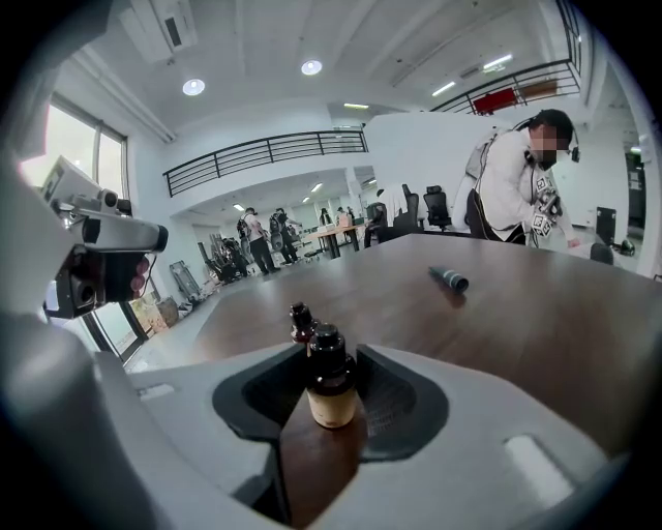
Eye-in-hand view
(1) Looking at this photo, what's the depth of pixel (392,167)? No need to be exact.
Solution: 12 feet from the camera.
(2) Looking at this photo, what's the depth of pixel (247,188)? No need to be exact.
Solution: 13 feet from the camera.
(3) Looking at this photo, what's the depth of pixel (266,134)? No need to be exact.
Solution: 11 feet from the camera.
(4) Looking at this photo, what's the depth of pixel (267,151)? No need to be exact.
Solution: 11 feet from the camera.
(5) Looking at this photo, what's the depth of pixel (201,295)? No need to be exact.
Solution: 10 feet from the camera.
(6) Looking at this photo, what's the depth of pixel (441,173)? No need to be exact.
Solution: 8 feet from the camera.
(7) is pixel (233,247) further away than 30 feet from cam
Solution: no
(8) Please give distance of pixel (233,247) from pixel (201,295). No need to be exact.
Solution: Approximately 7 feet.
